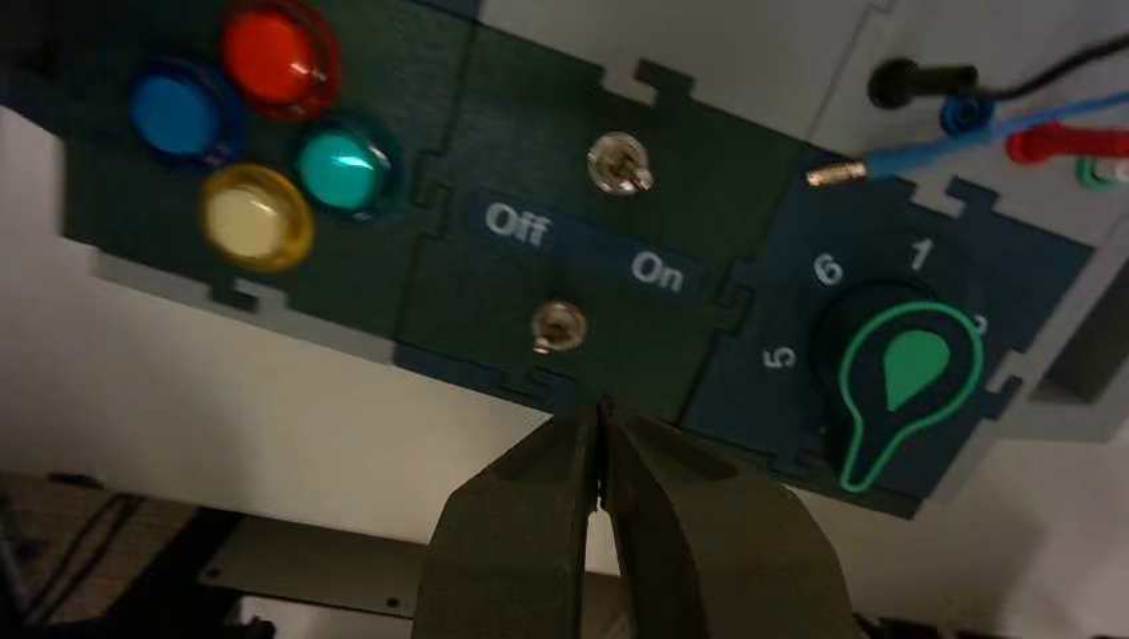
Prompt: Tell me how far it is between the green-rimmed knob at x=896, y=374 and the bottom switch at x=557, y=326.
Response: 4.1 inches

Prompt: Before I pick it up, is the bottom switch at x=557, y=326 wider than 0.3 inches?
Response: yes

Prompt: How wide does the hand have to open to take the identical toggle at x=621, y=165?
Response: 0.7 inches

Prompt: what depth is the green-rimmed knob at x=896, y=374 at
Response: 6.6 inches

